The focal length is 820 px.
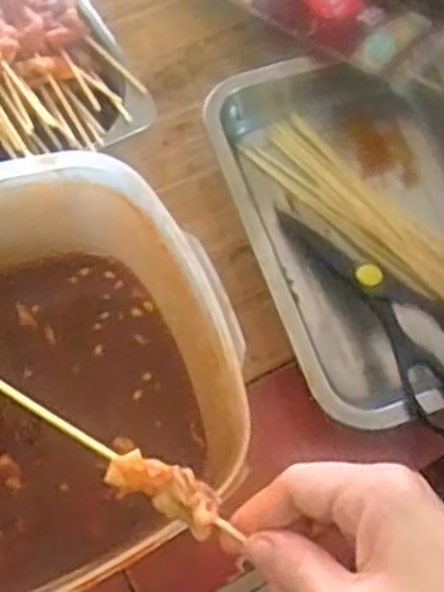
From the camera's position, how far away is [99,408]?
50.9 cm

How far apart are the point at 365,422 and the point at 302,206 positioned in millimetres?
164

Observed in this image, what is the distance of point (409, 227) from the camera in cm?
57.1

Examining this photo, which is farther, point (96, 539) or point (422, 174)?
point (422, 174)

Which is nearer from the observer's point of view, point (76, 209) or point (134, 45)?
point (76, 209)

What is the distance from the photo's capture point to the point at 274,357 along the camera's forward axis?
554 millimetres

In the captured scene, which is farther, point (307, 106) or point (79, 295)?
point (307, 106)

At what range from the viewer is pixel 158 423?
1.654ft

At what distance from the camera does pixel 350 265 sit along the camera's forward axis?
56.2cm

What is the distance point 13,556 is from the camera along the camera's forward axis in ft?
1.582

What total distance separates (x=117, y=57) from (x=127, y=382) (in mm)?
225

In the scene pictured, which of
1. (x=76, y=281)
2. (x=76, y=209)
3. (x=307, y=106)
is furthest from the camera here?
(x=307, y=106)

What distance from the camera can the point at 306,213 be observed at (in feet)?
1.906

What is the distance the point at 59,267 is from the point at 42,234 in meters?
0.047

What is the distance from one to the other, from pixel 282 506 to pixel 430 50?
368 millimetres

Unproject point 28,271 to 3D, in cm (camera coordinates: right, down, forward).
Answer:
(-12.7, -1.7, 54.0)

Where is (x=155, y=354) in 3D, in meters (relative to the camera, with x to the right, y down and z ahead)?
(-0.041, 0.036, 0.520)

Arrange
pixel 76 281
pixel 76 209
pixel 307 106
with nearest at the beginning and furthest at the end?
pixel 76 209 < pixel 76 281 < pixel 307 106

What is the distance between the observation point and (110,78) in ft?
1.873

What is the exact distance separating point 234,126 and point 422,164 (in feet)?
0.476

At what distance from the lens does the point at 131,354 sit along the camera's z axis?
0.520 metres

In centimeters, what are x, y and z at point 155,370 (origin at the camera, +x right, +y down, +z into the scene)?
(-4.1, 4.5, 51.6)

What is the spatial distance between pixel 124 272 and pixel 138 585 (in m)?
0.188
